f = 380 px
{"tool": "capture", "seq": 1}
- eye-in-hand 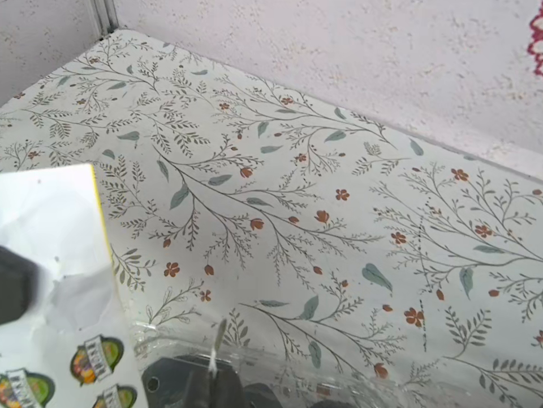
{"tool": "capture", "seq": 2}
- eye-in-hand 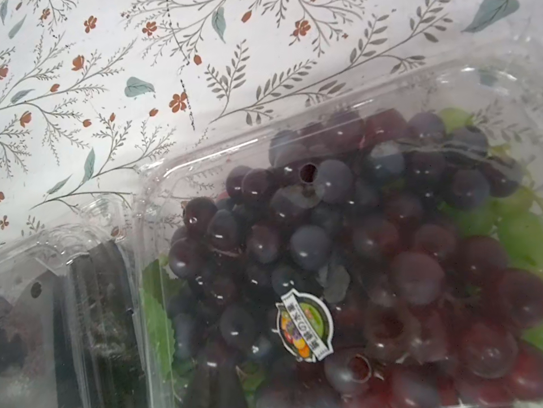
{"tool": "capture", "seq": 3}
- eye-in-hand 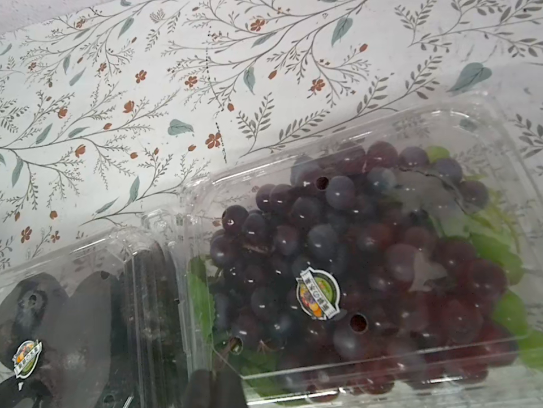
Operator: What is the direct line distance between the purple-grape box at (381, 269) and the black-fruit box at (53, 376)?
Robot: Around 0.214 m, point to point.
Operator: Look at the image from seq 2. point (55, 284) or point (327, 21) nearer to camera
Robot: The closer one is point (55, 284).
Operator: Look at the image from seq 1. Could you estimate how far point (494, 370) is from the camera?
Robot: I'd say 0.364 m.
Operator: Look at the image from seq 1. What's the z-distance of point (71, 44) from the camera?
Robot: Looks like 0.680 m.
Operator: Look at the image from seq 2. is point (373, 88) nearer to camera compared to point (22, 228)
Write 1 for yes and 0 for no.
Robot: 1
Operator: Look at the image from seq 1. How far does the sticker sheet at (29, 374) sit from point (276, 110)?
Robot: 0.486 m
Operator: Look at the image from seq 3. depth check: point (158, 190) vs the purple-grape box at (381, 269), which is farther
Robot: Point (158, 190) is further.
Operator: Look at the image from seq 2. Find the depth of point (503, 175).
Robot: The depth is 0.187 m.
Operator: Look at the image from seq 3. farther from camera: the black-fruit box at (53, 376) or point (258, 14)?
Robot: Point (258, 14).
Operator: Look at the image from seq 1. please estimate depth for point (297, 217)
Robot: The depth is 0.444 m.
